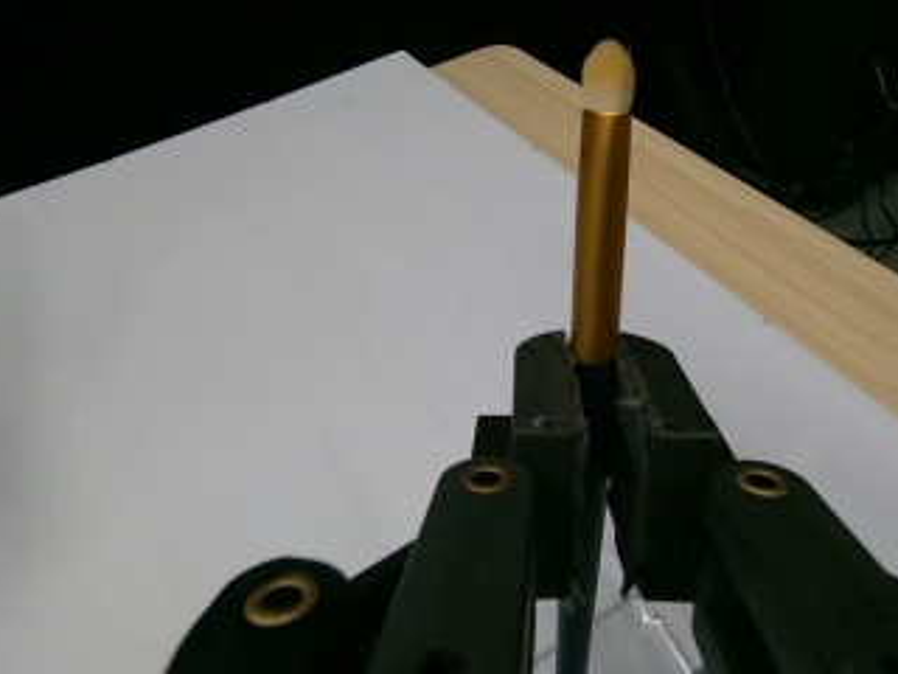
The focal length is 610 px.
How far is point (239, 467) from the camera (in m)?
0.269
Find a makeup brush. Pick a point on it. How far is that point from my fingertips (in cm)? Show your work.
Where the fingertips would meet: at (574, 372), depth ≈ 11.2 cm
Makeup brush: at (607, 68), depth ≈ 8.4 cm
Ahead = object depth - fingertip depth = 8.4 - 11.2 = -2.8 cm
Right of the fingertips ≈ 0.2 cm
Down from the fingertips ≈ -4.3 cm
Total distance = √(ahead² + right² + down²) = √((-2.8)² + 0.2² + (-4.3)²) = 5.1 cm
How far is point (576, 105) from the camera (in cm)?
48.3
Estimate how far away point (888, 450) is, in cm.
24.8
